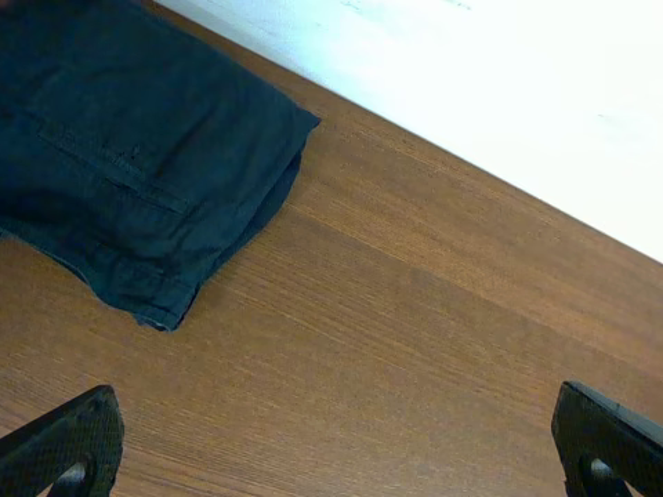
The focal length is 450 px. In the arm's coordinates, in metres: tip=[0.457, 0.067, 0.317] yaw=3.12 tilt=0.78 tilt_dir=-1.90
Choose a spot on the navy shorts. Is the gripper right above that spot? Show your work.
Navy shorts: pixel (113, 152)
Going straight down, the gripper lands at: (234, 383)
Error right in the image ≈ -0.113 m
Error up in the image ≈ 0.183 m
Image right, in the arm's axes = (cos(yaw), sin(yaw)) = (cos(3.12), sin(3.12)) = (-1.000, 0.022)
Image up, in the arm's axes = (-sin(yaw), cos(yaw)) = (-0.022, -1.000)
Move = error right × image right + error up × image up = -0.113 × (-1.000, 0.022) + 0.183 × (-0.022, -1.000) = (0.109, -0.185) m
Target = tip + move = (0.457, 0.067) + (0.109, -0.185) = (0.566, -0.118) m
Distance to move = √(0.109² + (-0.185)²) = 0.215 m
Lined up (within 0.02 m)? 0.215 ≥ 0.02, so no
